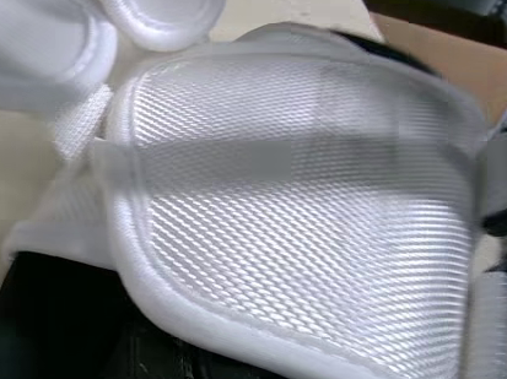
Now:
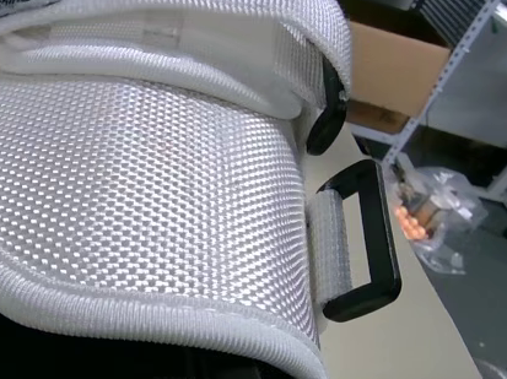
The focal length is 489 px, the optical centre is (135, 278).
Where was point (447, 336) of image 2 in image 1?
out of view
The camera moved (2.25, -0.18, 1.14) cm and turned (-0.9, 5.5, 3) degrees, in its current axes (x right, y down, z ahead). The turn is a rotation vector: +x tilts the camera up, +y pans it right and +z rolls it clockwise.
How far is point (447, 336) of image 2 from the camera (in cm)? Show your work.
In image 1: out of view, so can't triangulate
Depth by eye ≈ 19.0 cm
